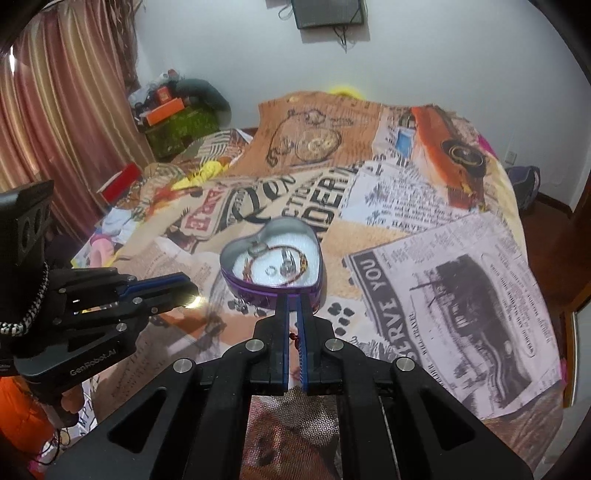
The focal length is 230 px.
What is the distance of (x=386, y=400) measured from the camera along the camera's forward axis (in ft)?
0.197

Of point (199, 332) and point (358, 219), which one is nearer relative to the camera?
point (199, 332)

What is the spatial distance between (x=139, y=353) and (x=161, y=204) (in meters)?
0.313

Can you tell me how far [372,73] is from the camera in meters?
1.006

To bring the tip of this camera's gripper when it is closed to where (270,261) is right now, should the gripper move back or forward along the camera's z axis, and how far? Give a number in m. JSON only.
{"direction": "forward", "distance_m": 0.092}

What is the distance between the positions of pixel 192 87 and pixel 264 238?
1616mm

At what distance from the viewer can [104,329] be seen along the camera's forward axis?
0.091 m

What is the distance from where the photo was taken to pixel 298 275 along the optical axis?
0.653 ft

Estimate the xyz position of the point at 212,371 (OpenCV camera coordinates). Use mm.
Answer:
(-27, 45, 68)

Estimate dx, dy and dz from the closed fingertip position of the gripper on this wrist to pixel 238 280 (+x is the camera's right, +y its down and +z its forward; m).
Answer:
(-0.044, -0.005, 0.067)

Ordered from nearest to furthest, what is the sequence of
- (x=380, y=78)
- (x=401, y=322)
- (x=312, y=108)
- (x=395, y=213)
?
(x=401, y=322)
(x=395, y=213)
(x=312, y=108)
(x=380, y=78)

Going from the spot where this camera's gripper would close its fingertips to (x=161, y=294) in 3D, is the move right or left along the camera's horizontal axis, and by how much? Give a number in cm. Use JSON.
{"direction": "left", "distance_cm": 8.9}

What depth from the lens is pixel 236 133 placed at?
1002mm

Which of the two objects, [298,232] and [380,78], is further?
[380,78]

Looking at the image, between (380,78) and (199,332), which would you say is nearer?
(199,332)

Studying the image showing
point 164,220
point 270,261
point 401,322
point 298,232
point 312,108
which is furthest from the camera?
point 312,108

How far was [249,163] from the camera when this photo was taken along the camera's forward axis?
0.629m

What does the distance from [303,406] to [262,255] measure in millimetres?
147

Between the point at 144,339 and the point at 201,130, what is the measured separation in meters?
1.696

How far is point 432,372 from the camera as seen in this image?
131 millimetres

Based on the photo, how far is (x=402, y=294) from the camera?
0.622 feet

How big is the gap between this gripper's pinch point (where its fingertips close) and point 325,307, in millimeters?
83

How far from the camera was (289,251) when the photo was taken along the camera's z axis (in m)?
0.227

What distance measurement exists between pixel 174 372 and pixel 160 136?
5.984 feet

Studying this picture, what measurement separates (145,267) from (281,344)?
0.936ft

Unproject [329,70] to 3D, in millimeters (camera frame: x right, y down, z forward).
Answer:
(255, -1070, 1091)

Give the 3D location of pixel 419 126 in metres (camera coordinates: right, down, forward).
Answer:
(0.417, -0.372, 0.565)
